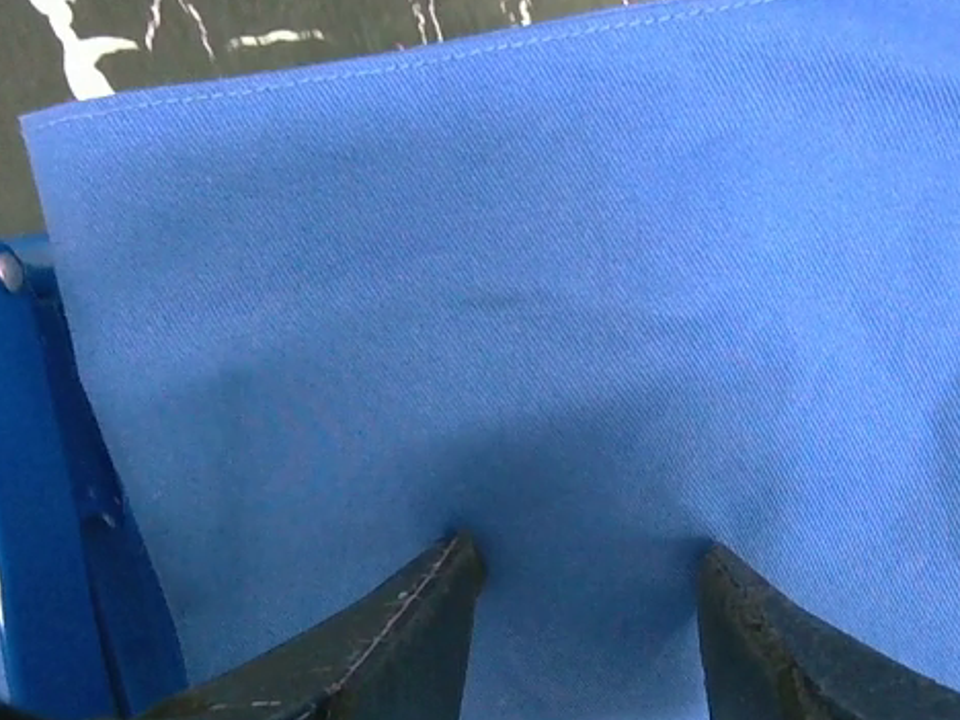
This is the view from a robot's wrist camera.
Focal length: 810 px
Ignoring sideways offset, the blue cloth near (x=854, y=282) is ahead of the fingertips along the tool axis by 27 millimetres.
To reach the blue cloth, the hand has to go right.
